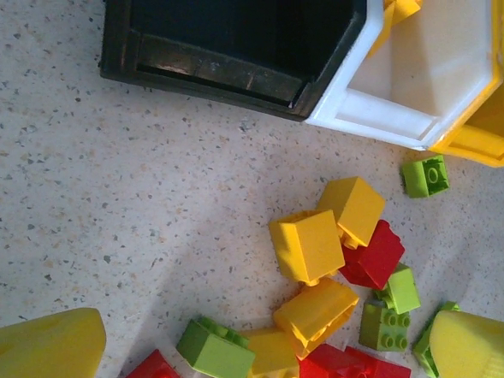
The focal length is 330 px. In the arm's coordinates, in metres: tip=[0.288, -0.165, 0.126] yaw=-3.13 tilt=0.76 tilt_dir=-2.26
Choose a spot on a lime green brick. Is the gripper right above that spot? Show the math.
Lime green brick: at (400, 295)
Spot straight below the gripper: (163, 278)
Error right in the image ~ 0.164 m
Error up in the image ~ -0.019 m
Image right, in the arm's axes = (cos(yaw), sin(yaw)) = (cos(-3.13), sin(-3.13)) = (-1.000, -0.012)
Image up, in the arm's axes = (-sin(yaw), cos(yaw)) = (0.012, -1.000)
Move = error right * image right + error up * image up = 0.164 * (-1.000, -0.012) + (-0.019) * (0.012, -1.000) = (-0.164, 0.017) m
Goal = tip + move = (0.288, -0.165) + (-0.164, 0.017) = (0.124, -0.148) m
Length of the move = sqrt((-0.164)**2 + 0.017**2) = 0.165 m
Lined up (within 0.02 m)? 0.165 >= 0.02, so no
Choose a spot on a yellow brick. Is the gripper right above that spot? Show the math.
Yellow brick: at (305, 237)
Spot straight below the gripper: (163, 278)
Error right in the image ~ 0.076 m
Error up in the image ~ 0.024 m
Image right, in the arm's axes = (cos(yaw), sin(yaw)) = (cos(-3.13), sin(-3.13)) = (-1.000, -0.012)
Image up, in the arm's axes = (-sin(yaw), cos(yaw)) = (0.012, -1.000)
Move = error right * image right + error up * image up = 0.076 * (-1.000, -0.012) + 0.024 * (0.012, -1.000) = (-0.076, -0.025) m
Goal = tip + move = (0.288, -0.165) + (-0.076, -0.025) = (0.212, -0.190) m
Length of the move = sqrt((-0.076)**2 + (-0.025)**2) = 0.080 m
Lined up (within 0.02 m)? 0.080 >= 0.02, so no
